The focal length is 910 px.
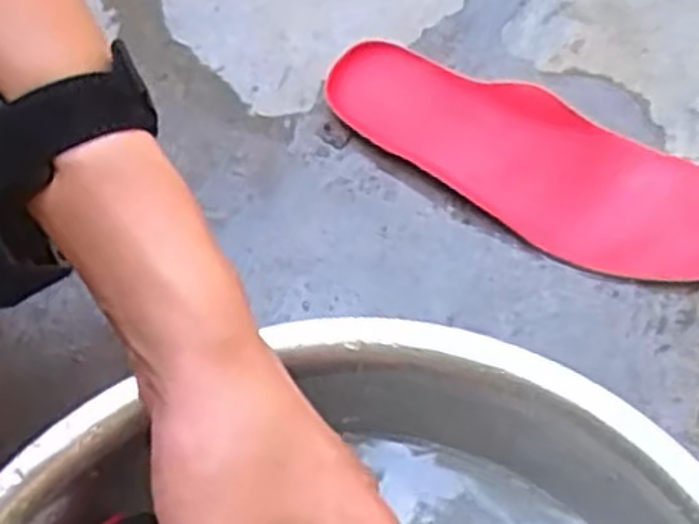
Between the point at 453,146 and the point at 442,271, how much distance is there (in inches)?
2.92

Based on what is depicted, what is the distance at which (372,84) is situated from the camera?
1.793 feet

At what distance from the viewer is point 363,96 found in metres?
0.55

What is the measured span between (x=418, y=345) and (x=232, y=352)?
0.10m

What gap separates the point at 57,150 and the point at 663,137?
379 millimetres

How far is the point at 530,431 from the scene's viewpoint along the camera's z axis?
0.36m

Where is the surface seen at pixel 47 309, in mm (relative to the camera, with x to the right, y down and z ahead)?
(-167, 27, 512)

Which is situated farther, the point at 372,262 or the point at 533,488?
the point at 372,262

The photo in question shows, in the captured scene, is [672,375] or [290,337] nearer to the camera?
[290,337]

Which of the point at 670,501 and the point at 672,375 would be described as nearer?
the point at 670,501

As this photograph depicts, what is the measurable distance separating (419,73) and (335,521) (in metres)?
0.33

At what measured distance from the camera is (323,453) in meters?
0.30

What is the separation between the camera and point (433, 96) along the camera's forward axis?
537 mm

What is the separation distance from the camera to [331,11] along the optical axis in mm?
593

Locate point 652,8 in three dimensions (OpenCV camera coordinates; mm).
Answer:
(194, -163, 579)

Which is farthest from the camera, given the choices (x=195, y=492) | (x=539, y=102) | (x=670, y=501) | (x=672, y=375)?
(x=539, y=102)

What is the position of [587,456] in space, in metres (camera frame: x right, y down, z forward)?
(0.092, 0.075, 0.351)

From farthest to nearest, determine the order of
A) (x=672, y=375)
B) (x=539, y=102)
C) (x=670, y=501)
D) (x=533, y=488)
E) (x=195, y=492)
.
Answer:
1. (x=539, y=102)
2. (x=672, y=375)
3. (x=533, y=488)
4. (x=670, y=501)
5. (x=195, y=492)

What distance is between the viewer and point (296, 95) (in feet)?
1.85

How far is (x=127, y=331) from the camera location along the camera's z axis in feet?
0.96

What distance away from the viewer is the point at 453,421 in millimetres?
377

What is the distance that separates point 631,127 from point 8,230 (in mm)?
372

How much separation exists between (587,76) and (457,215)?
13.1 cm
